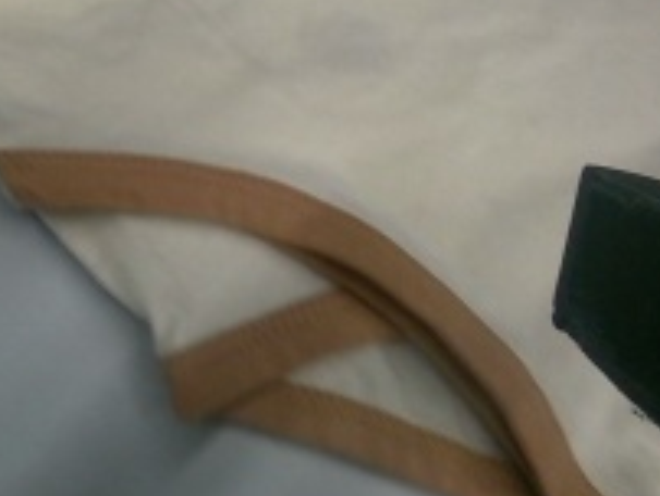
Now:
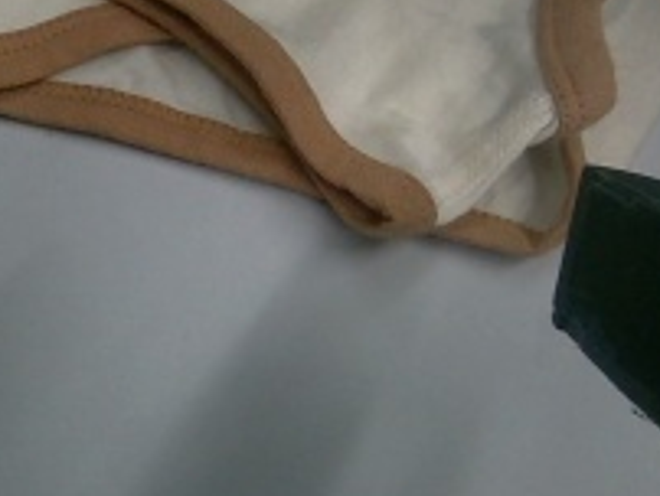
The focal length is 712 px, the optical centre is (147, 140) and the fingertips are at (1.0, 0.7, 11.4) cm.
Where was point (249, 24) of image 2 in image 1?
[487, 332]
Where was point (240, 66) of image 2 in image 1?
[478, 385]
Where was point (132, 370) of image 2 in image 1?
out of view
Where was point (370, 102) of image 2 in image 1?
[611, 428]
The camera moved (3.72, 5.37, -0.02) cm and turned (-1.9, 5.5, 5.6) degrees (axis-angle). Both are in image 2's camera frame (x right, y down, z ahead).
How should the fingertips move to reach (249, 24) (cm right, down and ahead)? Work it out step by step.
In image 1: (487, 332)
Lens distortion: small
With the camera's turn undone = (487, 332) rotated by (1.9, -5.5, -5.6) degrees = (419, 271)
Parallax in y = 271 - 24 = 247 px
Pixels from centre = 271 - 140 = 131 px
Depth = (focal length * move down - pixels from centre * move ahead) / parallax = (712 * 5.37 - 131 * (-0.02)) / 247 = (3823.44 - (-2.62)) / 247 = 3826.06 / 247 = 15.5 cm
Right of the camera = (x - centre x) * depth / focal length = (249 - 147) * 15.5 / 712 = 2.2 cm
Down from the camera = (y - centre y) * depth / focal length = (24 - 140) * 15.5 / 712 = -2.5 cm
From the fingertips = (right, down, depth) - fingertips = (2.2, -2.5, 15.5) - (1.0, 0.7, 11.4) = (1.2, -3.2, 4.1) cm
Would the fingertips close on that exact spot? no
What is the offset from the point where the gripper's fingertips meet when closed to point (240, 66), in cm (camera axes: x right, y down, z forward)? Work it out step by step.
In image 1: (478, 385)
Lens distortion: small
With the camera's turn undone = (478, 385) rotated by (1.9, -5.5, -5.6) degrees = (415, 321)
Parallax in y = 321 - 66 = 255 px
Pixels from centre = 321 - 140 = 181 px
Depth = (focal length * move down - pixels from centre * move ahead) / parallax = (712 * 5.37 - 181 * (-0.02)) / 255 = (3823.44 - (-3.62)) / 255 = 3827.06 / 255 = 15.0 cm
Right of the camera = (x - centre x) * depth / focal length = (240 - 147) * 15.0 / 712 = 2.0 cm
Down from the camera = (y - centre y) * depth / focal length = (66 - 140) * 15.0 / 712 = -1.6 cm
From the fingertips = (right, down, depth) - fingertips = (2.0, -1.6, 15.0) - (1.0, 0.7, 11.4) = (1.0, -2.3, 3.6) cm
Would the fingertips close on that exact spot? no
